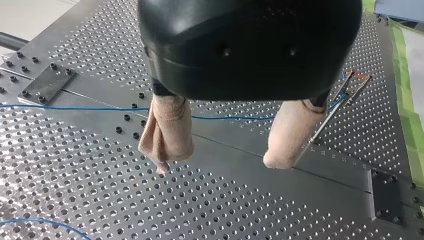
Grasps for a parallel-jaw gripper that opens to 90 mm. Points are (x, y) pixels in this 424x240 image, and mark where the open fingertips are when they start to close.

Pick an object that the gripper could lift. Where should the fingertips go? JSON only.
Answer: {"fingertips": [[335, 80], [365, 98]]}

